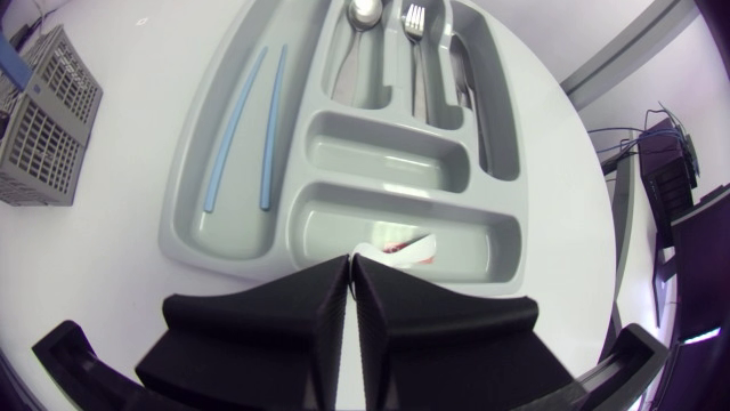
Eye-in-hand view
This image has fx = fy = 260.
If you stretched a string from the fork located at (416, 23) straight to the spot at pixel (225, 40), how long would it be?
Answer:
239 millimeters.
Please report the distance between the lens and the knife located at (463, 69).
Answer:
281 millimeters.
I'd like to know the distance between the spoon located at (365, 14) and the knife located at (463, 69).
Answer:
139 millimeters.
Can you estimate how far the spot at pixel (173, 273) is from the spot at pixel (284, 156)?
Answer:
131 millimeters.
What is the depth value of the fork located at (416, 23)?
Answer:
280 millimeters.
Tell me how far into the scene the spoon located at (365, 14) sits, measured from the camera.
Answer:
258 millimeters.
how far is the spot at pixel (343, 58) from the spot at pixel (355, 79) in real life
Answer:
32 millimeters.
How far does the spot at pixel (273, 99) sit from the spot at pixel (157, 272)?
Answer:
178 millimeters.
